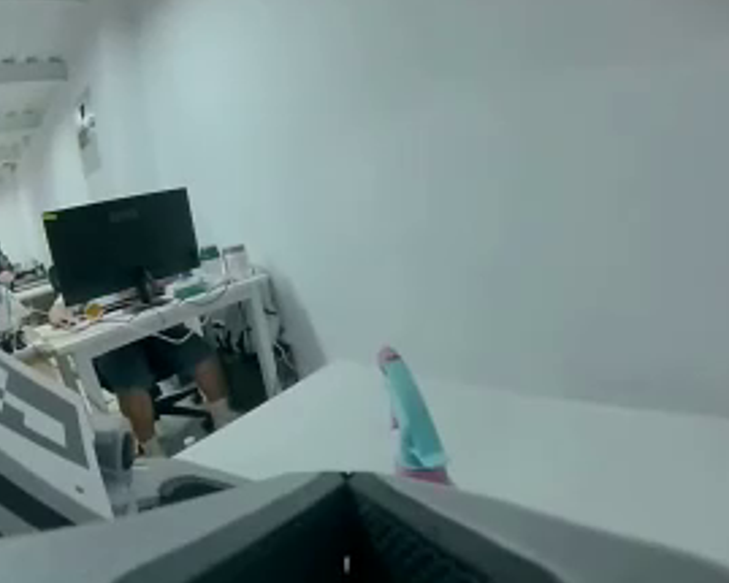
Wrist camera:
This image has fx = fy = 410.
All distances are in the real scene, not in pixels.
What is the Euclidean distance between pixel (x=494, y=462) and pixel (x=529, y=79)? Estimated: 3.3 feet.
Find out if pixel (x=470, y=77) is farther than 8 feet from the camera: no
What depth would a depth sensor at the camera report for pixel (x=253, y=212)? The depth is 6.1 feet.
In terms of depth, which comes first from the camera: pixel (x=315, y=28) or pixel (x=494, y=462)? pixel (x=494, y=462)
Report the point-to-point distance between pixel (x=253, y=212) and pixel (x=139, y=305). Approximately 2.2 feet.
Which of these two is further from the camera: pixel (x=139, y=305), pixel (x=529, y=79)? It's pixel (x=139, y=305).
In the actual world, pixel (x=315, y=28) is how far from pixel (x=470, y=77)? approx 2.2 feet
